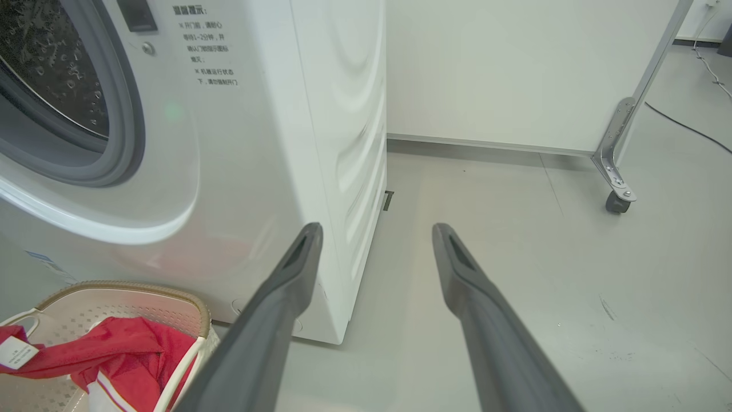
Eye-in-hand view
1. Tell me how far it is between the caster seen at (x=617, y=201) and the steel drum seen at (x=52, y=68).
1122 millimetres
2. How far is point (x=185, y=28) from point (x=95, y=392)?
481 millimetres
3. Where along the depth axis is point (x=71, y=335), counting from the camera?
435 millimetres
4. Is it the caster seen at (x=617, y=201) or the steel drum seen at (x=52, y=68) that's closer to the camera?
The steel drum
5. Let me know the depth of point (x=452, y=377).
440 millimetres
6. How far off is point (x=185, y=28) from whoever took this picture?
168 millimetres
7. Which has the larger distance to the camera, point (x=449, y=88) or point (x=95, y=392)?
Point (x=449, y=88)
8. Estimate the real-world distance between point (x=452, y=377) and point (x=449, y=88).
682 millimetres
